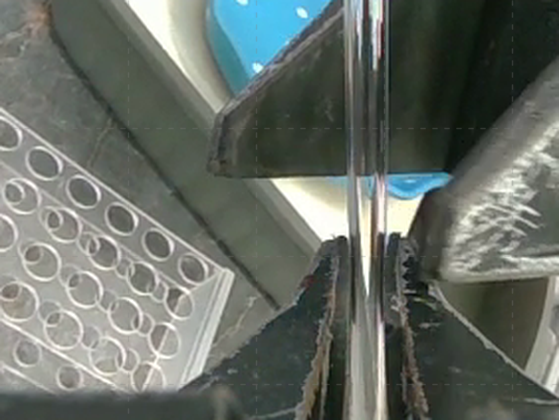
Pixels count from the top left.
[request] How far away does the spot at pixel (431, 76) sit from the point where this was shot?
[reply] 0.18 meters
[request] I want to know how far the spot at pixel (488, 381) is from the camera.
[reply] 0.08 meters
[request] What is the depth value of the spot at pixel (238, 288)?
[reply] 0.41 meters
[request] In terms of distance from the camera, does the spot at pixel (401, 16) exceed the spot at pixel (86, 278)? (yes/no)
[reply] no
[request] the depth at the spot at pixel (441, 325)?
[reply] 0.10 meters
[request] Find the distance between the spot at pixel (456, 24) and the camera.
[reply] 0.18 meters
